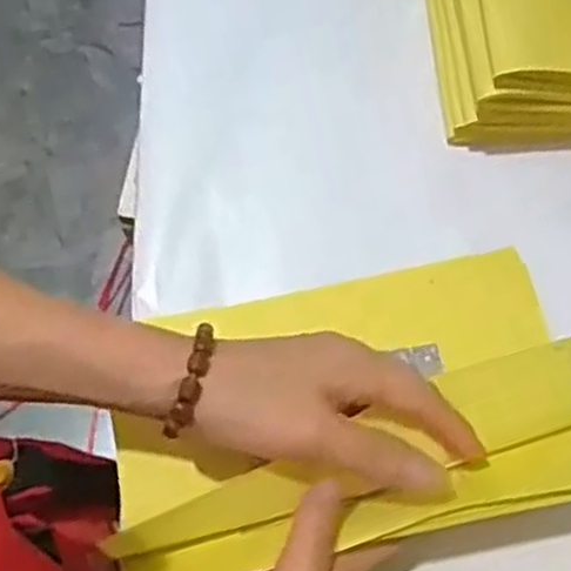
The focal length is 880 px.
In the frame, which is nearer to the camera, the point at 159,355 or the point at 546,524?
the point at 159,355

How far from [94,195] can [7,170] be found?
0.157m

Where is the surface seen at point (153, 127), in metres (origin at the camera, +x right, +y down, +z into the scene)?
(-0.076, -0.091, 0.504)

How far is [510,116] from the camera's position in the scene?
474mm

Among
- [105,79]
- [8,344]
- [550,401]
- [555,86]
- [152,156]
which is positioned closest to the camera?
[8,344]

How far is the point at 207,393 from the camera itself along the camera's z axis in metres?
0.354

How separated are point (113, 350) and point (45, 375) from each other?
0.029 meters

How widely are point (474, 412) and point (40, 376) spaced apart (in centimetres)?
19.0

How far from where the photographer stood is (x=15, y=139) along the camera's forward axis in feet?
4.800

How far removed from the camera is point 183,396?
35.1 cm

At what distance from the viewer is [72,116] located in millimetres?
1496

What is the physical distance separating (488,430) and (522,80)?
0.576 feet

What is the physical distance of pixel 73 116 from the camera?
1.497m

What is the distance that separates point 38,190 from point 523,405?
117.6cm

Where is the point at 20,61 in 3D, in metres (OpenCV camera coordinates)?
(-0.471, -0.398, 1.556)

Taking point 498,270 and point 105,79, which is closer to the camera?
point 498,270

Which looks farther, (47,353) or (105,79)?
(105,79)

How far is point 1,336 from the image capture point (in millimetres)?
343

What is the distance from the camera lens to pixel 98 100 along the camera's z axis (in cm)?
151.6

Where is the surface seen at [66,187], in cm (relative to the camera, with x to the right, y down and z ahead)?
(-35.7, -16.0, 143.9)

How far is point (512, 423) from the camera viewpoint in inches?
16.30

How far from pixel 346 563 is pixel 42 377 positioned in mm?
148

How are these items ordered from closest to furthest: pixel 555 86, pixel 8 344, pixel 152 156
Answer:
1. pixel 8 344
2. pixel 555 86
3. pixel 152 156
